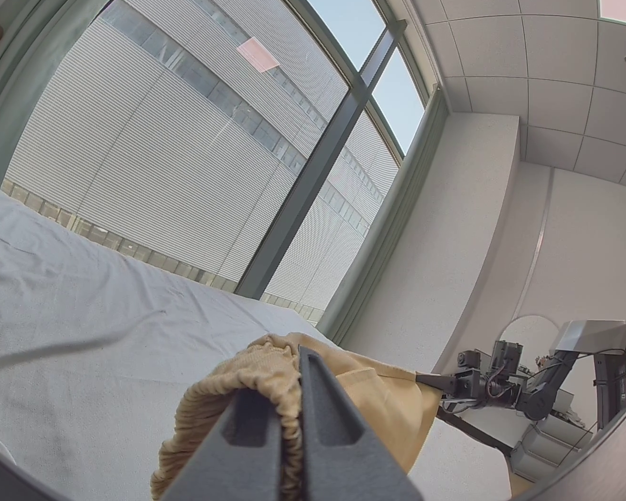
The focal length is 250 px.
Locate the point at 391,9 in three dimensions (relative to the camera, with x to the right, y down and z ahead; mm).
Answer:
(768, -2087, 1535)

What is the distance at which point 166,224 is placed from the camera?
1.077 metres

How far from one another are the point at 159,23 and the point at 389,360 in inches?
103.05

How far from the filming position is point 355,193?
1.875 meters

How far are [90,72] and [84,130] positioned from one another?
0.249 meters

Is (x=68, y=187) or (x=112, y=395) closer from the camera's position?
(x=112, y=395)

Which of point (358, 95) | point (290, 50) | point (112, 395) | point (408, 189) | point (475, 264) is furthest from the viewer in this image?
point (408, 189)

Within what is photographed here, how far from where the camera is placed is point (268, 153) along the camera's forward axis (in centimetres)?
134.8

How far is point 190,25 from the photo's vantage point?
2.560 feet

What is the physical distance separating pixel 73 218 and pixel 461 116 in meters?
3.356

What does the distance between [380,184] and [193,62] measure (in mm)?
1703

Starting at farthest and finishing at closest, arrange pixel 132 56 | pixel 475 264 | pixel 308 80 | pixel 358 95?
pixel 475 264, pixel 358 95, pixel 308 80, pixel 132 56

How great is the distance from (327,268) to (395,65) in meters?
1.929

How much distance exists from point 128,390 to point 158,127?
1.052 m

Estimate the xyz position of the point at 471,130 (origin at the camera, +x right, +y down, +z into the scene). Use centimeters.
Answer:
(169.4, -118.9, 216.2)

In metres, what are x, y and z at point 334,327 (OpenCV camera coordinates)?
(0.174, 0.616, 1.958)

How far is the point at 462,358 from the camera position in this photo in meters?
0.401

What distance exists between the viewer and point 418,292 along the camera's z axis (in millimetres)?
2006

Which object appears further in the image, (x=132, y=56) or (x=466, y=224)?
(x=466, y=224)

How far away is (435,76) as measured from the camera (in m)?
1.993

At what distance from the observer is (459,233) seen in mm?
1986

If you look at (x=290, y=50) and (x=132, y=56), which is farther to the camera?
(x=290, y=50)

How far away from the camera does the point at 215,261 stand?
1344 millimetres
